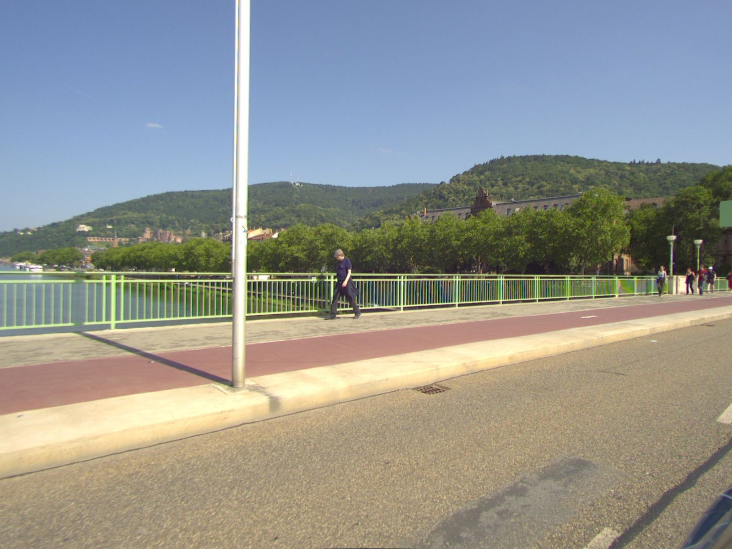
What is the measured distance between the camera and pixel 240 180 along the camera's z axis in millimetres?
5003

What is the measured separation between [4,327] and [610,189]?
273 ft

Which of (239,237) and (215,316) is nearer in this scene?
(239,237)

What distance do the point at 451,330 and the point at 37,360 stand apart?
6973 mm

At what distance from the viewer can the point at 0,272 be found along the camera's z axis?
7.46m

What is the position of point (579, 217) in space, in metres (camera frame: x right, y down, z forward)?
(33.49, -8.50, 70.86)

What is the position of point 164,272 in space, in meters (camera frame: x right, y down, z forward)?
(-4.00, -0.04, 9.06)

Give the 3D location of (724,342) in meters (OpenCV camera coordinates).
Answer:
(7.78, 1.43, 9.82)

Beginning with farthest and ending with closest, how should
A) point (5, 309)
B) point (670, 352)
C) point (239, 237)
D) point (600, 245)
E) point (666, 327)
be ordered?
point (600, 245) > point (666, 327) > point (670, 352) > point (5, 309) > point (239, 237)

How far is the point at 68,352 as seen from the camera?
641cm

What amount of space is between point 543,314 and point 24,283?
12.1 m

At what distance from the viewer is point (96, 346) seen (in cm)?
686

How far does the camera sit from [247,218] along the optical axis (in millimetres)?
5103

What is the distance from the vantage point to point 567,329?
33.3ft

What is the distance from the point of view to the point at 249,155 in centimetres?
505

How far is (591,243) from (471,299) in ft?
209

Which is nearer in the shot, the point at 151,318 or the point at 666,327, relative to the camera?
the point at 151,318

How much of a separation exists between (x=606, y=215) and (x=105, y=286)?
248ft

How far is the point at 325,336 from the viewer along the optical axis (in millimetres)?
8241

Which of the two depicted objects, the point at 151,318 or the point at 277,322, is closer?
the point at 151,318

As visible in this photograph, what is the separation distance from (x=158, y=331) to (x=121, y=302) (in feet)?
2.95

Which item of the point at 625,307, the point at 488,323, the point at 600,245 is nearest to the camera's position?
the point at 488,323

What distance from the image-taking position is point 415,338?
8277mm
